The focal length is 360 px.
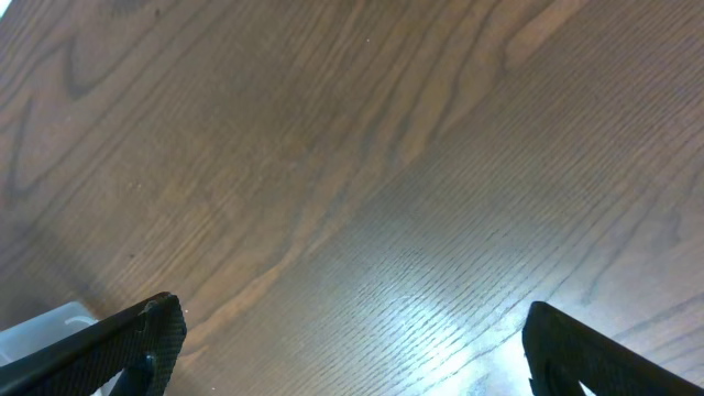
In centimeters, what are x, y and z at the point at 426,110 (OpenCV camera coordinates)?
(6.0, -6.6, 27.5)

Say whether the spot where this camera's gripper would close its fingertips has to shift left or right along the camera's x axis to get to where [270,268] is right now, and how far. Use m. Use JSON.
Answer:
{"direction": "left", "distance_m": 0.071}

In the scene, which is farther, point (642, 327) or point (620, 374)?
point (642, 327)

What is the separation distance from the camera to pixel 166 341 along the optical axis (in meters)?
0.094

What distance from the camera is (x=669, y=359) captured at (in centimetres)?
27.5

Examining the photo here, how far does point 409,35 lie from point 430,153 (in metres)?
0.090

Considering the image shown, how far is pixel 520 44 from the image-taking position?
256mm

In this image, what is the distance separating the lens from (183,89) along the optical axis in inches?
12.10

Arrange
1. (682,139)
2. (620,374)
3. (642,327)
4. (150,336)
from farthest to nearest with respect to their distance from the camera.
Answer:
(642,327), (682,139), (150,336), (620,374)

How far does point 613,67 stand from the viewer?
0.814 feet

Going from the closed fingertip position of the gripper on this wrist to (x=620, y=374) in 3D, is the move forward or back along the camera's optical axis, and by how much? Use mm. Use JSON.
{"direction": "back", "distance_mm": 36}

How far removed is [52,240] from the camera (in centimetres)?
36.1

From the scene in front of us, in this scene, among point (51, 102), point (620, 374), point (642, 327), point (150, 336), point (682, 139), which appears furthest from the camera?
point (51, 102)

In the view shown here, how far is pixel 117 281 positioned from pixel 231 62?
0.246m

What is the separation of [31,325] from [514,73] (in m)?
0.495

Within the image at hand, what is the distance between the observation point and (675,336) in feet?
0.890

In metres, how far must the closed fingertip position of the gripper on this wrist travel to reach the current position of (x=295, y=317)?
0.248

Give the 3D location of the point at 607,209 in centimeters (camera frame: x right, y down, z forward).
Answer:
(19.4, 1.0, 26.5)

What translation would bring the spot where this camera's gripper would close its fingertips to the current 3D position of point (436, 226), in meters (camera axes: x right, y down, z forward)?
(0.071, -0.011, 0.195)

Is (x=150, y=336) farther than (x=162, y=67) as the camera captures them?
No

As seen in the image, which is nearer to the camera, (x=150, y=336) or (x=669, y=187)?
(x=150, y=336)

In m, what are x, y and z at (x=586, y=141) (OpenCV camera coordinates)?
(0.174, -0.040, 0.259)

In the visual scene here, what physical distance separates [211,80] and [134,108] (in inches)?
3.17

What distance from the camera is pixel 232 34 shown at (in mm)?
292

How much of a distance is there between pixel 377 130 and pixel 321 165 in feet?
0.179

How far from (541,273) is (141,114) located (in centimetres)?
36.7

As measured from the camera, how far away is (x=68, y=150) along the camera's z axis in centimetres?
33.9
